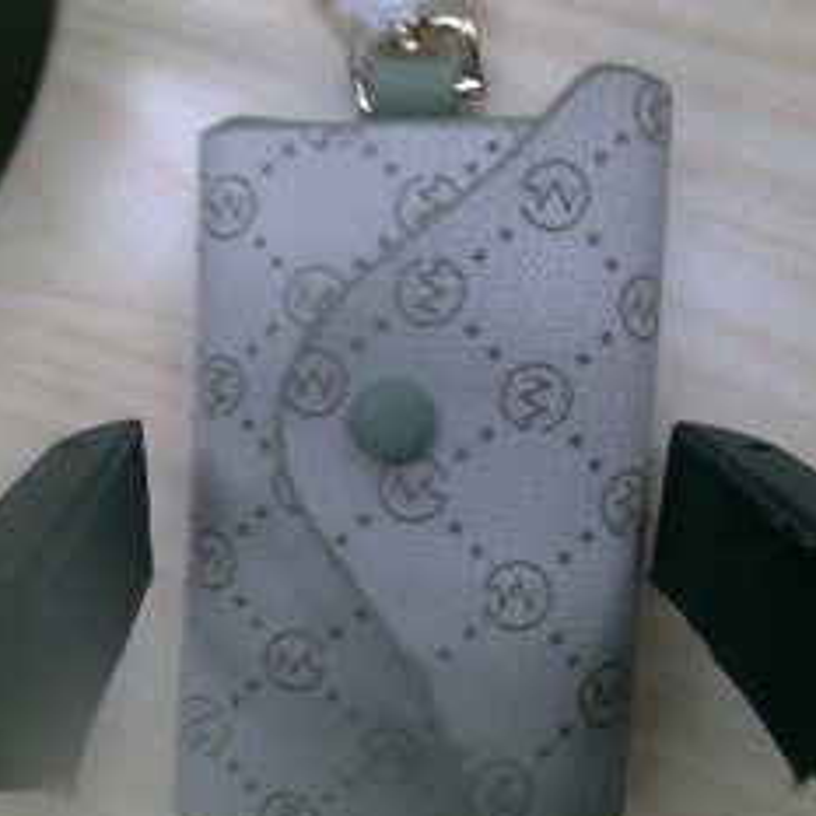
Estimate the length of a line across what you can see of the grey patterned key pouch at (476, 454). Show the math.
Actual size ~ 5.9 cm
Edge pixels: (198, 442), (646, 462)
Size in the image = sqrt((646 - 198)**2 + (462 - 442)**2) = 448 px
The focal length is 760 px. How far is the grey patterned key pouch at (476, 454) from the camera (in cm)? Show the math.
Depth = focal length * actual size / size in the image = 760 * 5.9 / 448 = 10.0 cm
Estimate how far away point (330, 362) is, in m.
0.094
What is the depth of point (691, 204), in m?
0.111
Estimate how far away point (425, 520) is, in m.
0.093
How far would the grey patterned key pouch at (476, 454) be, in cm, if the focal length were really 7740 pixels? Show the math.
Depth = focal length * actual size / size in the image = 7740 * 5.9 / 448 = 101.9 cm
